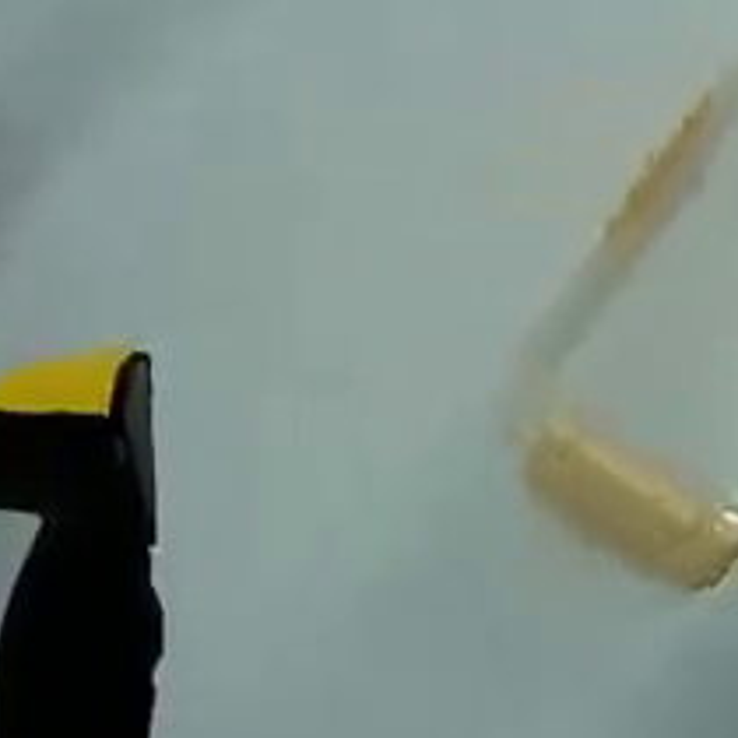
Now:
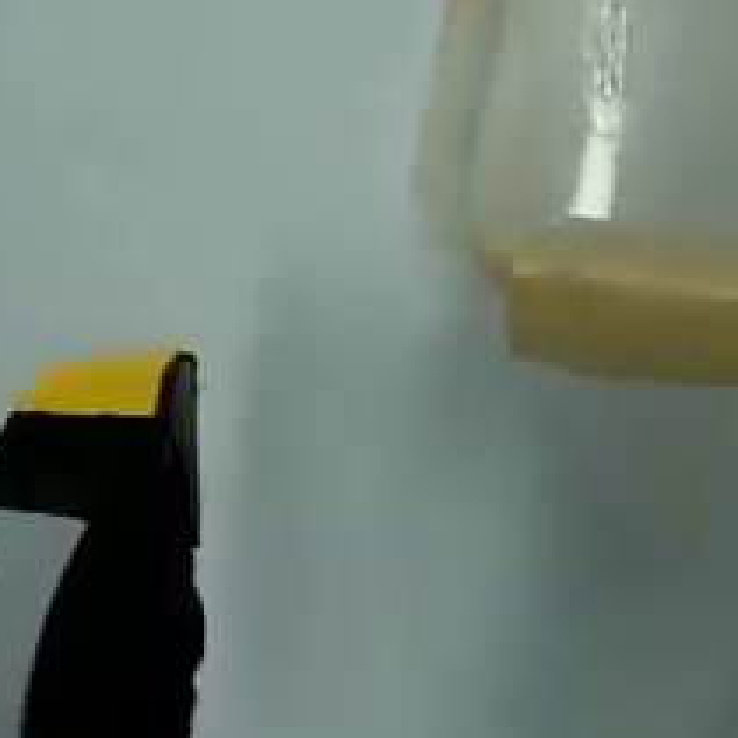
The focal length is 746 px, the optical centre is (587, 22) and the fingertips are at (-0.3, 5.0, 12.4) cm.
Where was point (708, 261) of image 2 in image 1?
[664, 473]
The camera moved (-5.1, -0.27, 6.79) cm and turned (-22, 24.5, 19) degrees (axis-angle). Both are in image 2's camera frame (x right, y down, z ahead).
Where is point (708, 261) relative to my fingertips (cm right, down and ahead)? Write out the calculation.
Same point in image 1: (664, 473)
Lens distortion: too large to triangulate
Estimated depth ~ 14.7 cm
Right of the camera ~ 2.5 cm
Down from the camera ~ 4.9 cm
From the fingertips = (right, down, depth) - fingertips = (2.5, 4.9, 14.7) - (-0.3, 5.0, 12.4) = (2.8, -0.1, 2.3) cm
Would closing now pinch that exact spot? no
